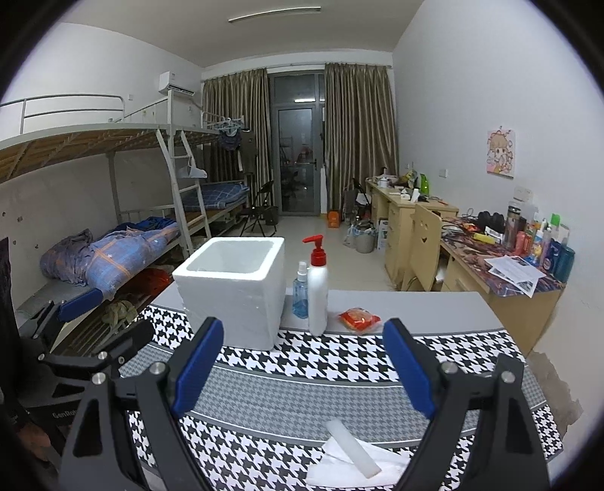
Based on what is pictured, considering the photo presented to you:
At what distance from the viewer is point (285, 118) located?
135.13 inches

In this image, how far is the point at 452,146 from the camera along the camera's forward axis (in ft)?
5.107

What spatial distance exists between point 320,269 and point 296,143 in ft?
12.318

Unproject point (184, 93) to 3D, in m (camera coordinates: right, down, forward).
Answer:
(-1.873, -2.595, 2.636)

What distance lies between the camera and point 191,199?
309.1 centimetres

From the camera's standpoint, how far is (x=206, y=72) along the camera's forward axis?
9.777 ft

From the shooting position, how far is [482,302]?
1.587 feet

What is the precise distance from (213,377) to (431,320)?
1.526 ft

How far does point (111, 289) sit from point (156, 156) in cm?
234.4

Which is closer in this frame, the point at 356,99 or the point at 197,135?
the point at 197,135

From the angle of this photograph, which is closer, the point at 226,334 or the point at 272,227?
the point at 226,334

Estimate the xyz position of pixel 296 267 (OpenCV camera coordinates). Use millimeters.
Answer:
(-62, 103, 2320)

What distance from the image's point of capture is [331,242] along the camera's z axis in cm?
289.9

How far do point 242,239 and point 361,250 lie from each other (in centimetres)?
224.2

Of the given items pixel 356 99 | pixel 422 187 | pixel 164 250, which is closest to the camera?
pixel 164 250

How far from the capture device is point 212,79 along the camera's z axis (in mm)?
3038

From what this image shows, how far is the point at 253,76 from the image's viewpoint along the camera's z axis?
296.5 centimetres

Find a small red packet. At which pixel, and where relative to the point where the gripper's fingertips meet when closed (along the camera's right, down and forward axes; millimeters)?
[359, 320], offset (113, 90, 314)

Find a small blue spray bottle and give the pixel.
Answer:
(301,291)
